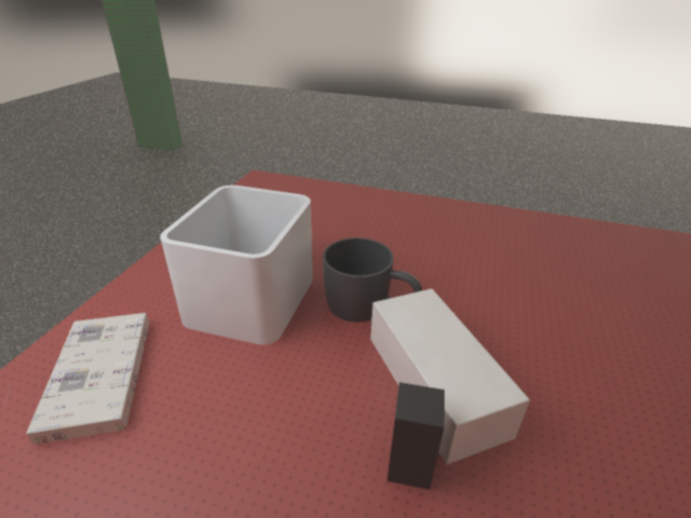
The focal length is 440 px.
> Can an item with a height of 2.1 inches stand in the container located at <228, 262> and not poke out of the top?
Yes
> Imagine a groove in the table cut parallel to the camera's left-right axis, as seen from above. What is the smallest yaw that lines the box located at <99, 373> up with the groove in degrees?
~78 deg
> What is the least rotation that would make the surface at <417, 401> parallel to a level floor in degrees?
~0 deg
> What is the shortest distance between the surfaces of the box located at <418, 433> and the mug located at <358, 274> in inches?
~5.8 inches
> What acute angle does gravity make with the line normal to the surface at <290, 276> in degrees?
~90 deg
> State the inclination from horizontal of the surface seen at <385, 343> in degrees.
~90 deg
